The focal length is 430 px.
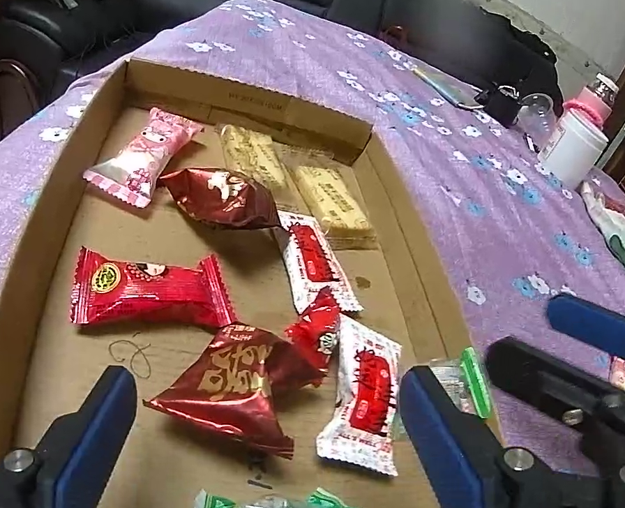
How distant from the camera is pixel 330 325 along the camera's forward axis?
0.649 feet

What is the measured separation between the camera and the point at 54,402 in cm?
13.5

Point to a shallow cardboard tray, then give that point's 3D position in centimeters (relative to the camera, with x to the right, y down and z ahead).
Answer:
[7, 317], at (-10.5, 2.2, 12.1)

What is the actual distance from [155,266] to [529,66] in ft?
5.919

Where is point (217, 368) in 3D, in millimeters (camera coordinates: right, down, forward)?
(-35, 42, 153)

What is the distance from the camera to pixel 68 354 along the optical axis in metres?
0.150

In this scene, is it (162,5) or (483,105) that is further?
(162,5)

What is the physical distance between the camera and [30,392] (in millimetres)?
132

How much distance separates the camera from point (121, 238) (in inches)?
7.94

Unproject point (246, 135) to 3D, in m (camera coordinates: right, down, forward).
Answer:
(-0.047, -0.085, 0.299)

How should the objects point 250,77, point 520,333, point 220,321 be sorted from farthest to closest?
point 250,77 > point 520,333 > point 220,321

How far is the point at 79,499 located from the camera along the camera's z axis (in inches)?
2.57

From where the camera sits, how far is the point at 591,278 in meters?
0.415

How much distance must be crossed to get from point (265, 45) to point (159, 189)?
0.347 m

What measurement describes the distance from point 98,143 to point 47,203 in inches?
3.38

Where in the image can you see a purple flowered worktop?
(467,121)

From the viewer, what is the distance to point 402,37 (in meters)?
1.252

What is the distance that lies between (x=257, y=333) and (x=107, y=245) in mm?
92

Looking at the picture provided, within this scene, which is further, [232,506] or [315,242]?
[315,242]
